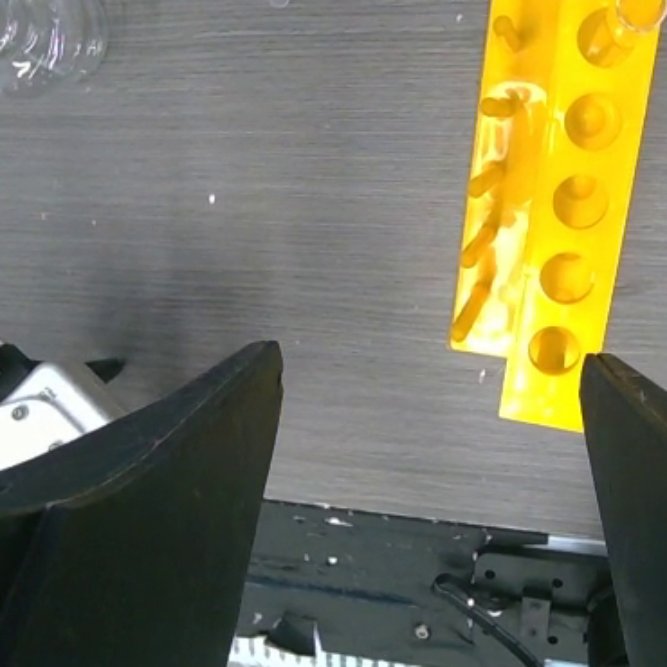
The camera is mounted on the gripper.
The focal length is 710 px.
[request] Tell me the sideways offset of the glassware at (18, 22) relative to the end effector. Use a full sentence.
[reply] The lateral shift required before the jaws line up with the glassware at (18, 22) is 20.6 cm to the left.
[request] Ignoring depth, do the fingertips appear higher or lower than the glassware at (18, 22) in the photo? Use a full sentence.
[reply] In the photo, the fingertips appear lower than the glassware at (18, 22).
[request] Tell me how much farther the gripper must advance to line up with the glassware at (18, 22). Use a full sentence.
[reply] The axial distance from the jaws to the glassware at (18, 22) is 23.4 cm.
